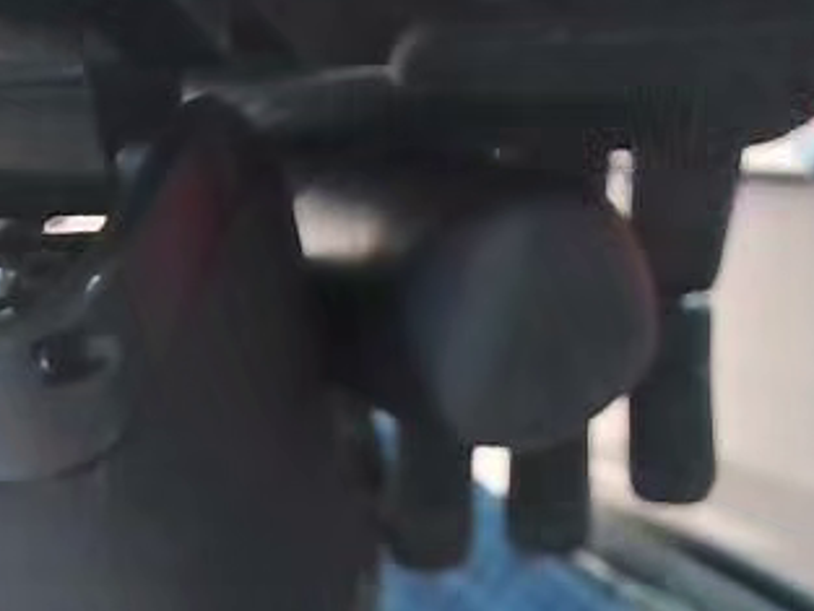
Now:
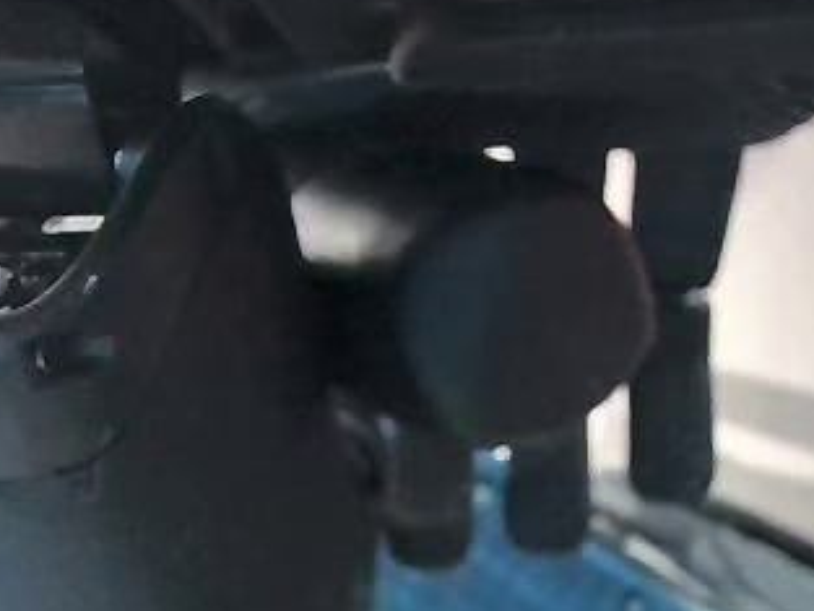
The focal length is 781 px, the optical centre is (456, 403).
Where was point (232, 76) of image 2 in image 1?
on the gripper
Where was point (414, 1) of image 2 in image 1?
on the gripper
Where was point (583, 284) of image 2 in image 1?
on the gripper
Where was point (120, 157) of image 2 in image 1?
on the gripper
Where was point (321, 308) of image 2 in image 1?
on the gripper
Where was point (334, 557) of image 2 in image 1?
on the gripper
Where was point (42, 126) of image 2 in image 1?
on the gripper
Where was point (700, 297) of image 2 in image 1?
on the gripper
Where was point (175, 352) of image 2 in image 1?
on the gripper
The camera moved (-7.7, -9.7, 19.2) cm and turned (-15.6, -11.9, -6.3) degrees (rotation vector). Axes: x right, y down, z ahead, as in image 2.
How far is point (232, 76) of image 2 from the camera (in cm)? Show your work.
Same point in image 1: it moves with the camera, so can't triangulate
Estimated depth ≈ 7.2 cm
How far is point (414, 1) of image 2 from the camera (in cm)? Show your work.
Same point in image 1: it moves with the camera, so can't triangulate
Estimated depth ≈ 5.5 cm
